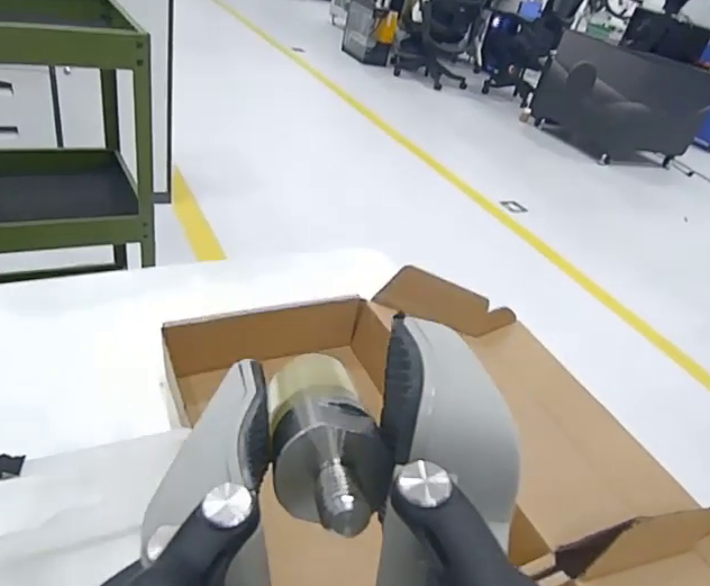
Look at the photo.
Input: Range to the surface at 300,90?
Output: 3.68 meters.
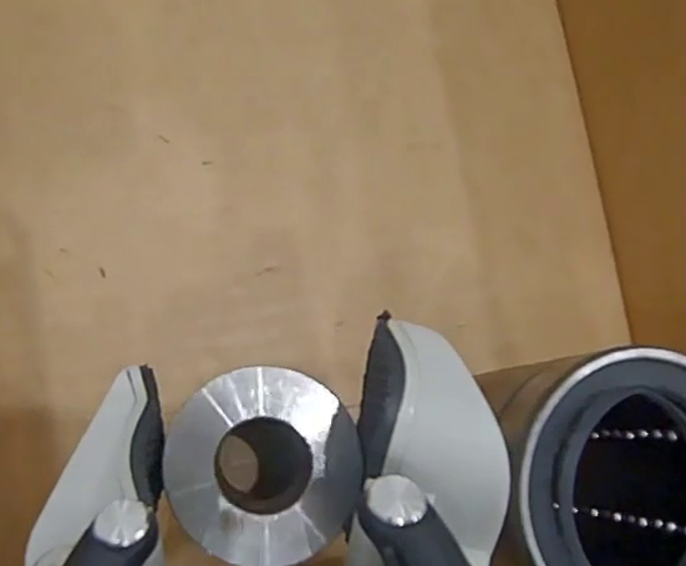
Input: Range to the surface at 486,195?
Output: 0.19 meters.
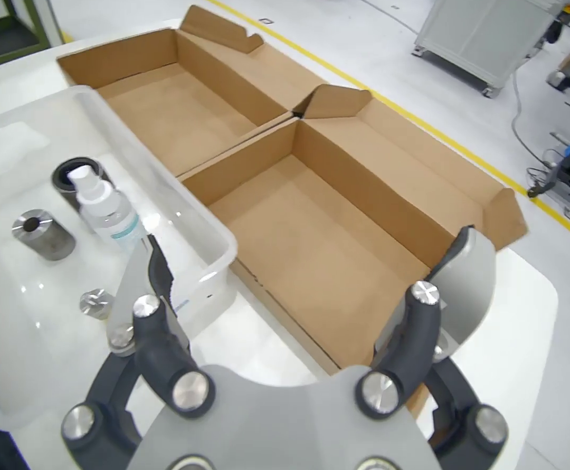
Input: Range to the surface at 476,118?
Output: 1.97 meters.
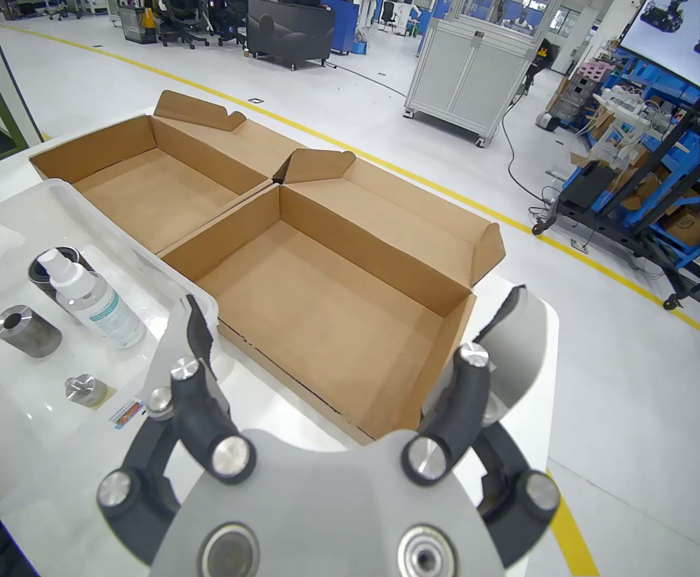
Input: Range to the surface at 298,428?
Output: 0.27 meters.
